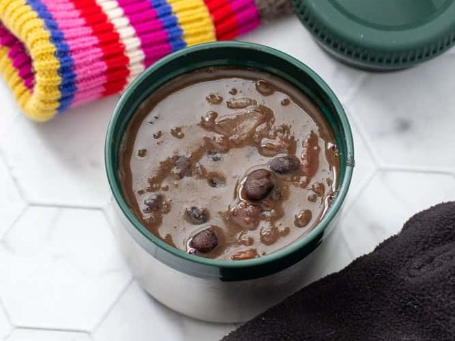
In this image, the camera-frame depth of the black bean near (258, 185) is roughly 471mm.
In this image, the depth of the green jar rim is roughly 486mm.
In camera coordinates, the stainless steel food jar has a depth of 461mm.
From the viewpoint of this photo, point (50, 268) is 534mm away.
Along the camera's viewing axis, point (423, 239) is 501mm out.
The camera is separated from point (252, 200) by 473mm.
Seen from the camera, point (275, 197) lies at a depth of 475mm.
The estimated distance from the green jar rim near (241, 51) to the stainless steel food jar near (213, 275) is 91mm.
